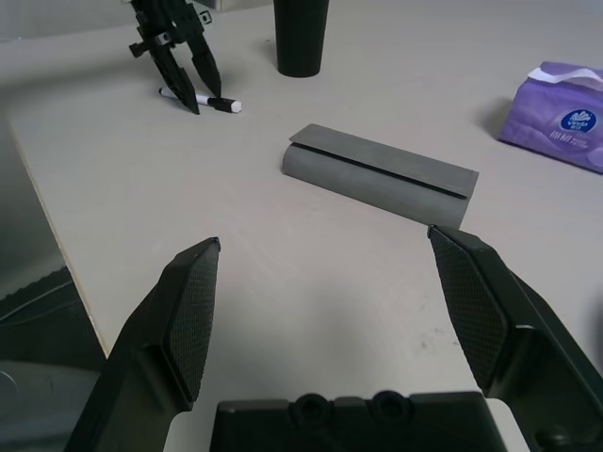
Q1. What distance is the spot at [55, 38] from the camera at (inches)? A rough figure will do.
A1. 25 inches

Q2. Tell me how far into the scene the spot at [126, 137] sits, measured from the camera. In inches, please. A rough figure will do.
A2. 16 inches

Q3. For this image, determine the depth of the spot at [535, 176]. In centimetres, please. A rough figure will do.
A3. 35 centimetres

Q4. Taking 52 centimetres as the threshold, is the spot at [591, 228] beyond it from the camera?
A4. No

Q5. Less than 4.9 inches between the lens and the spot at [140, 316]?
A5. Yes

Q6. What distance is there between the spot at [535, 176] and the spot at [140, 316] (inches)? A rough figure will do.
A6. 15 inches

